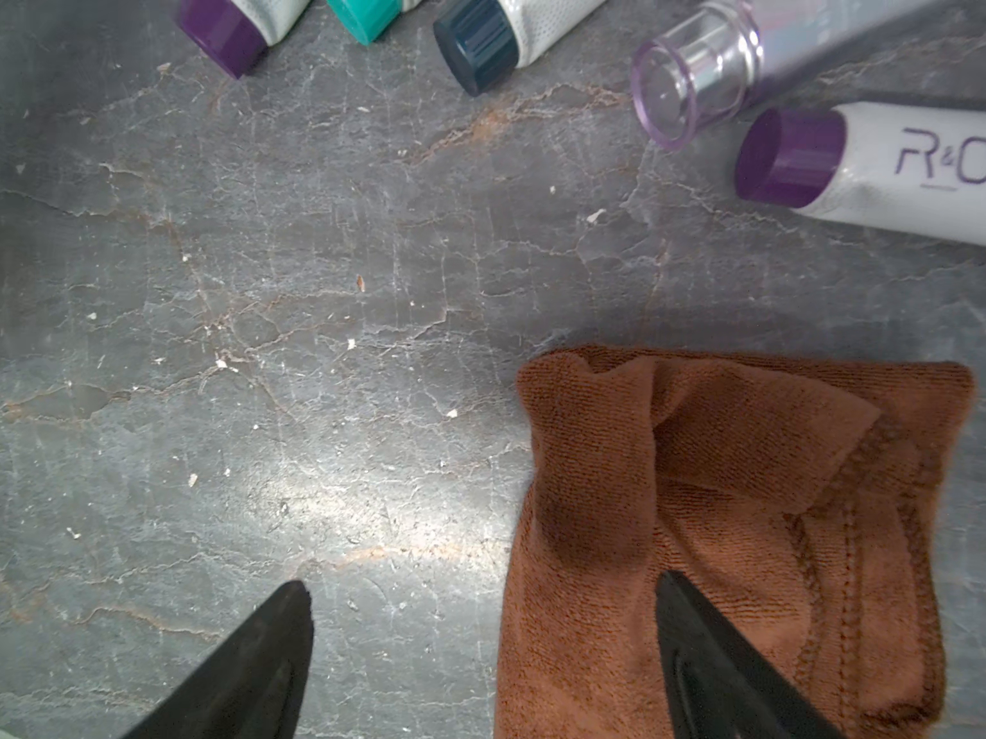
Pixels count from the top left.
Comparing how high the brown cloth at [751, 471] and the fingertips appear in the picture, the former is higher.
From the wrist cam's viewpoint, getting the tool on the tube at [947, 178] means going up.
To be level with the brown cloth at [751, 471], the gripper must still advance 0.041 meters.
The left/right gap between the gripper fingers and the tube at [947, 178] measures 0.141 meters right.
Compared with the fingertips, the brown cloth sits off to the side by 0.080 meters right.
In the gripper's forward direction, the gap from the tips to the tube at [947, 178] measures 0.080 meters.
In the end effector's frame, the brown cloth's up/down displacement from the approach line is 0.007 meters up.
